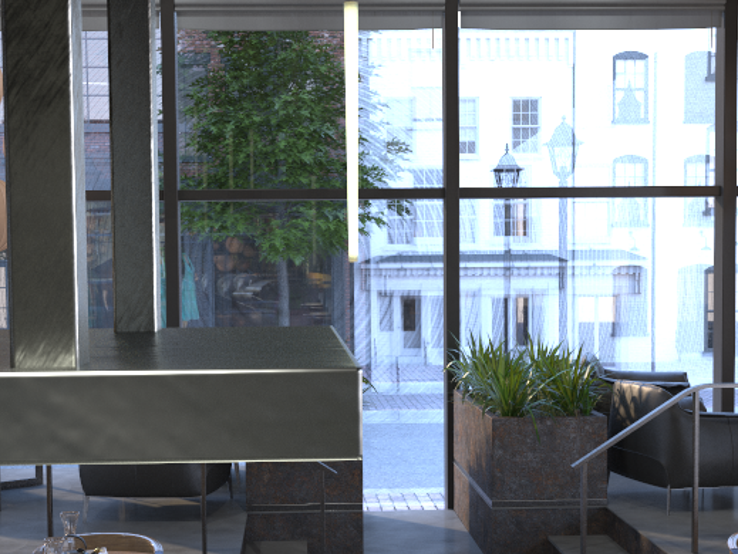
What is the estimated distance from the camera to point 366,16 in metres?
9.33

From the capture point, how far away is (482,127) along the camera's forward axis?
26619mm

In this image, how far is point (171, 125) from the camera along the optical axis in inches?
363

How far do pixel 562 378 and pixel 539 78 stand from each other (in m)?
19.7

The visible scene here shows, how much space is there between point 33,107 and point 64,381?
0.12m

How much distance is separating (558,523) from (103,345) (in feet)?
23.3

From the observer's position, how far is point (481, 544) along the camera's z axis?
7968 millimetres

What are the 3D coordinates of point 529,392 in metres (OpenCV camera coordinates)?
(0.96, 0.70, 7.57)

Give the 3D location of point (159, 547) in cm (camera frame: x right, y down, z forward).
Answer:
(-95, 123, 566)

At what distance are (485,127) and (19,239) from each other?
26369 mm

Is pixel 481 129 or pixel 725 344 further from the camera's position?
pixel 481 129

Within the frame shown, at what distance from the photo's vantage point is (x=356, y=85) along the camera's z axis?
502 centimetres

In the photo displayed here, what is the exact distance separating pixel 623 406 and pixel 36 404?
7375 millimetres

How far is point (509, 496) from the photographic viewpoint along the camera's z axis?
7541 millimetres

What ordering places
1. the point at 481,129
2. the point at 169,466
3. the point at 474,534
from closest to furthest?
the point at 169,466 → the point at 474,534 → the point at 481,129

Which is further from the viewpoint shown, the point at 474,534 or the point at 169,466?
the point at 474,534

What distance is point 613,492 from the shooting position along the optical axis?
8.03 metres

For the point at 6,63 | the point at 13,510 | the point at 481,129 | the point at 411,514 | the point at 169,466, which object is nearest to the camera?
the point at 6,63

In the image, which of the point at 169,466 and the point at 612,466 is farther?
the point at 612,466

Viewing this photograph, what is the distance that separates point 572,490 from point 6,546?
3.30 meters

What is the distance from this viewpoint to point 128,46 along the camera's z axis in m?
0.88

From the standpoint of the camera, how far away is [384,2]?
928 centimetres

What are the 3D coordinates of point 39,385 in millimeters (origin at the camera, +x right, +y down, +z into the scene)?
(-140, 46, 531)
